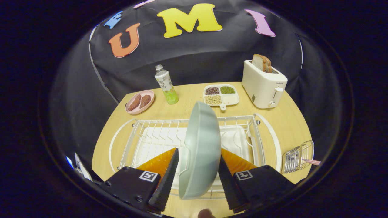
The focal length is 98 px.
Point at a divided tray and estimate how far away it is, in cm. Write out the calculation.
Position in the image: (221, 95)
Opposite edges: (202, 97), (239, 97)
Apparent size = 239 - 202 = 37 px
True size ~ 17.9 cm
Depth = focal length * true size / apparent size = 98 * 17.9 / 37 = 47.4 cm
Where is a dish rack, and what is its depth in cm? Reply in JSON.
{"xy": [145, 136], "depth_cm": 33.9}
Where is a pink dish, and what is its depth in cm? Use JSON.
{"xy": [140, 102], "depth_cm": 52.6}
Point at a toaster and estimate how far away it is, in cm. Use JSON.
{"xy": [263, 86], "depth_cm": 28.6}
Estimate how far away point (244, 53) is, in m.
0.461
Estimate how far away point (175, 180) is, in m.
0.209
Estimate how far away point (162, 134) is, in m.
0.341
